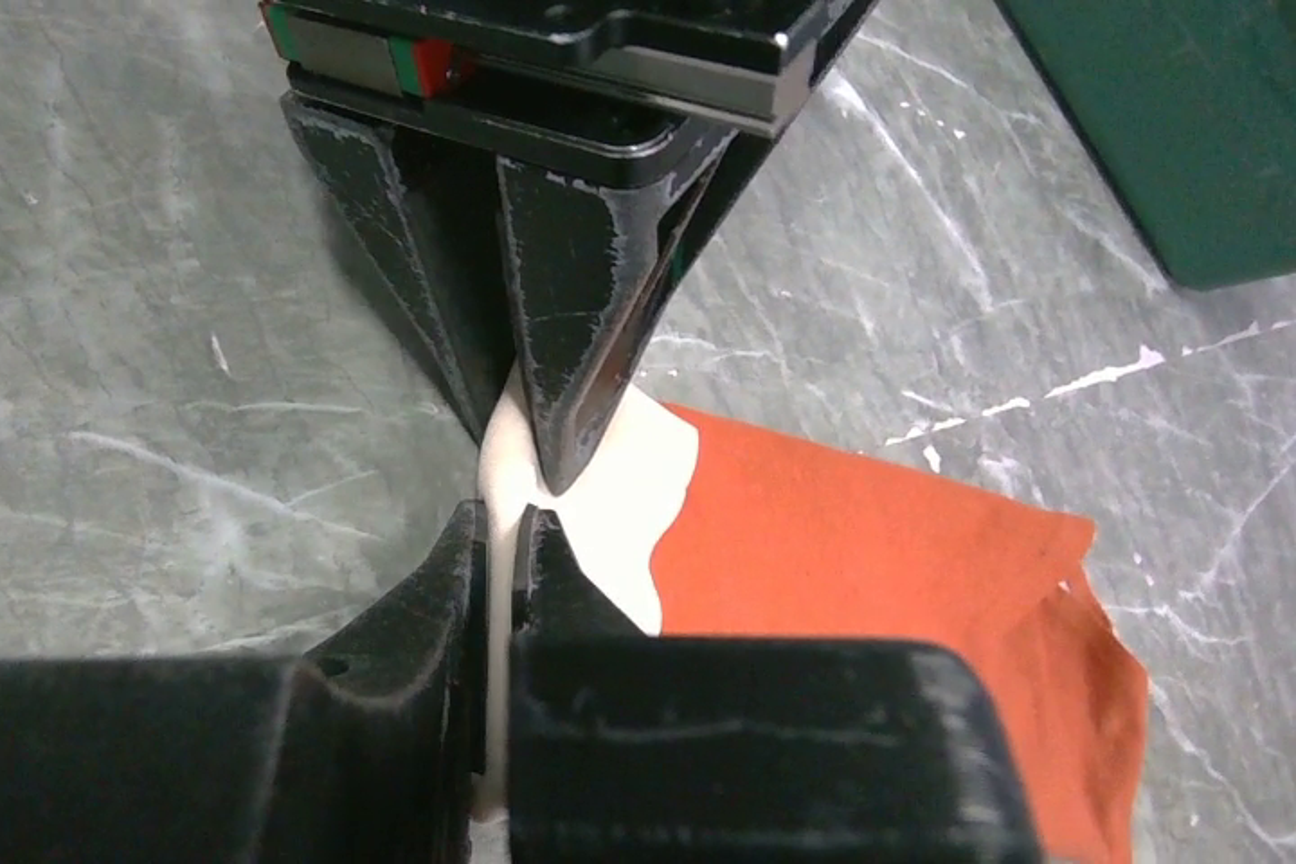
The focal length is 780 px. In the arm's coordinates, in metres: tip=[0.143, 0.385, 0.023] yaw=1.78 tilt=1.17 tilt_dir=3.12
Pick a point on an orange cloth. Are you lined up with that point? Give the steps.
Orange cloth: at (827, 540)
Where the gripper would land, going straight down: (482, 534)
Error right in the picture ≈ 0.100 m
Error up in the picture ≈ 0.004 m
Picture right, in the arm's axes = (cos(yaw), sin(yaw)) = (cos(1.78), sin(1.78)) = (-0.208, 0.978)
Picture up, in the arm's axes = (-sin(yaw), cos(yaw)) = (-0.978, -0.208)
Move = error right × picture right + error up × picture up = 0.100 × (-0.208, 0.978) + 0.004 × (-0.978, -0.208) = (-0.025, 0.097) m
Target = tip + move = (0.143, 0.385) + (-0.025, 0.097) = (0.118, 0.482) m
Distance to move = √((-0.025)² + 0.097²) = 0.100 m
Lined up (within 0.02 m)? 0.100 ≥ 0.02, so no
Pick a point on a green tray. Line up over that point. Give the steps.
Green tray: at (1170, 71)
Where the gripper would land, going straight down: (482, 534)
Error right in the picture ≈ 0.264 m
Error up in the picture ≈ 0.186 m
Picture right, in the arm's axes = (cos(yaw), sin(yaw)) = (cos(1.78), sin(1.78)) = (-0.208, 0.978)
Picture up, in the arm's axes = (-sin(yaw), cos(yaw)) = (-0.978, -0.208)
Move = error right × picture right + error up × picture up = 0.264 × (-0.208, 0.978) + 0.186 × (-0.978, -0.208) = (-0.237, 0.220) m
Target = tip + move = (0.143, 0.385) + (-0.237, 0.220) = (-0.094, 0.605) m
Distance to move = √((-0.237)² + 0.220²) = 0.323 m
Already lined up (within 0.02 m)? 0.323 ≥ 0.02, so no
